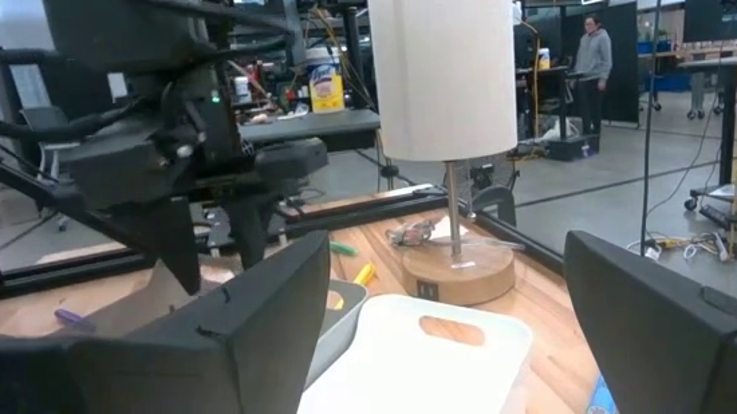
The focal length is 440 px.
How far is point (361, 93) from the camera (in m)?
1.533
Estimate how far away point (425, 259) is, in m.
0.543
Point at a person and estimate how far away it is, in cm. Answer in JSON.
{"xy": [594, 59], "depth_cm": 459.1}
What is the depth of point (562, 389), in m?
0.357
